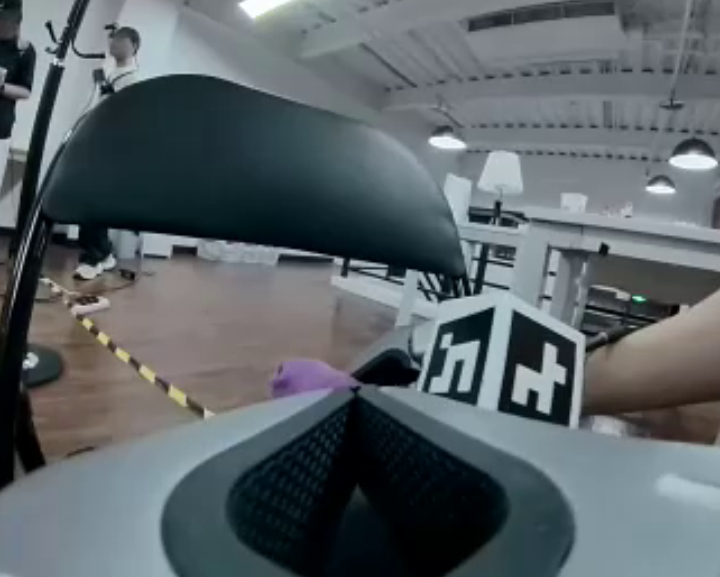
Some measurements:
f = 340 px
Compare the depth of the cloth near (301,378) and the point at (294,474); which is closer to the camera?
That's the point at (294,474).

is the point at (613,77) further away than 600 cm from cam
No.

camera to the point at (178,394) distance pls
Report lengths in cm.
It's about 104.3 cm away.

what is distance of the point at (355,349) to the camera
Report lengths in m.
Roughly 1.819 m.

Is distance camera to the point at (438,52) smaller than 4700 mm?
Yes.

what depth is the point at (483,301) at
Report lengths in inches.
It's 6.7 in away.

